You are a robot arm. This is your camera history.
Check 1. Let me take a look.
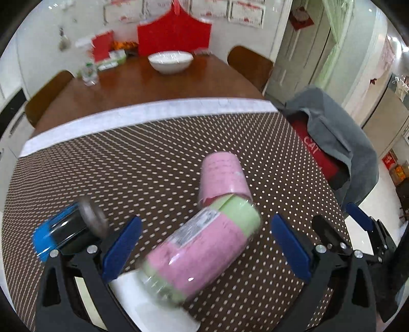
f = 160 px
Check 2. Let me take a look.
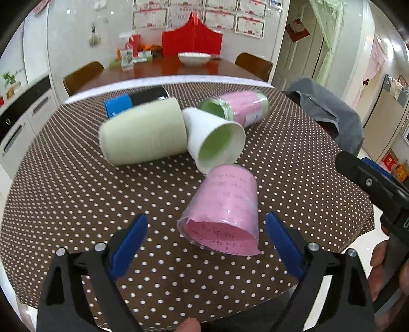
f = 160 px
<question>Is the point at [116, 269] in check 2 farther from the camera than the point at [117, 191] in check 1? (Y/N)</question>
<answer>N</answer>
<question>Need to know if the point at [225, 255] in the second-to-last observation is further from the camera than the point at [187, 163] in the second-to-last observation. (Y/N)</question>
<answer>N</answer>
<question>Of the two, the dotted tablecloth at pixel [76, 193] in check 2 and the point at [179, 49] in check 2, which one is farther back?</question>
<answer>The point at [179, 49] in check 2</answer>
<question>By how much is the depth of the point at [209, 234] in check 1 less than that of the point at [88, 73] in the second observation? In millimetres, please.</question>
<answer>458 mm</answer>
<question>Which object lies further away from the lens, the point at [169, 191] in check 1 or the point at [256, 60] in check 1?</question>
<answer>The point at [256, 60] in check 1</answer>
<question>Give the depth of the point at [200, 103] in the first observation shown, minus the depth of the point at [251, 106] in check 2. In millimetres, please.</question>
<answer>132 mm</answer>
